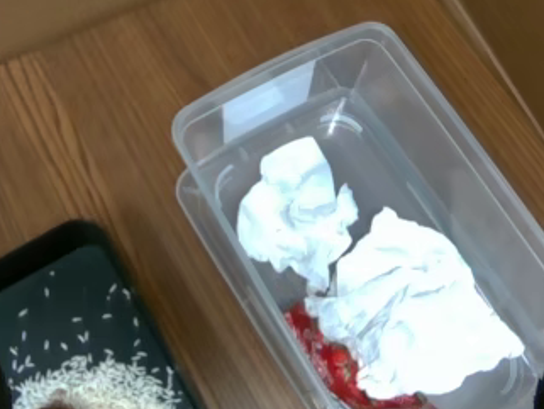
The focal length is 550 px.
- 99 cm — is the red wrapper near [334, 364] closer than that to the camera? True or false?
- True
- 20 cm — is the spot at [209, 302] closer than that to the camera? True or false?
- False
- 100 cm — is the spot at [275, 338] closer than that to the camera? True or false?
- True
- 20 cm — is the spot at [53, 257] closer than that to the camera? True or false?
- False
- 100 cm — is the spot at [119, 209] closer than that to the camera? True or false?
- True
